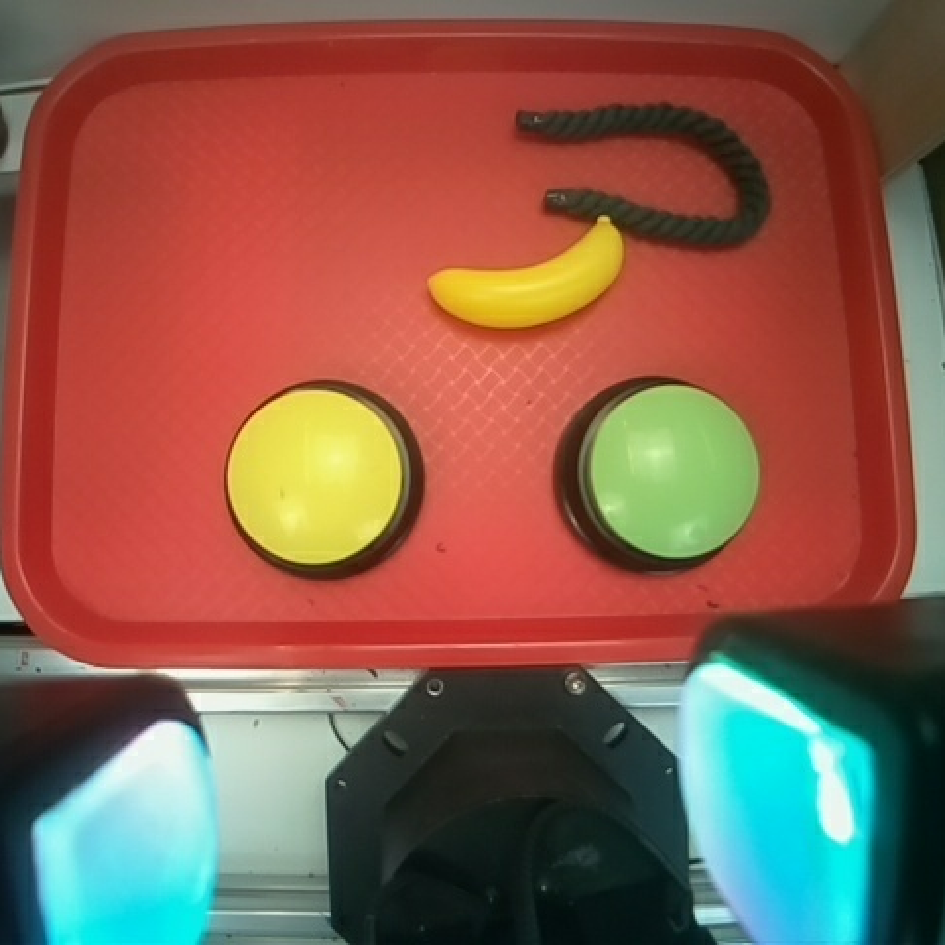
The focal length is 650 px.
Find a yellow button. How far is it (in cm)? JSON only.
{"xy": [315, 479], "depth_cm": 26.1}
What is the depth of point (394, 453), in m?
0.265
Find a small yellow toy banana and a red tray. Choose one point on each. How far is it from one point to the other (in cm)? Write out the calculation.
Small yellow toy banana: at (532, 288), depth ≈ 28.1 cm
Red tray: at (211, 217), depth ≈ 30.6 cm
Gap across the image ≈ 15.6 cm
Depth gap = 30.6 - 28.1 = 2.5 cm
Distance = √(gap across the image² + depth gap²) = √(15.6² + 2.5²) = 15.8 cm
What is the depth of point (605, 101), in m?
0.314
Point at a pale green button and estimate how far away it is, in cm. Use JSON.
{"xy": [662, 475], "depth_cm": 26.2}
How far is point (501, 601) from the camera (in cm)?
29.2
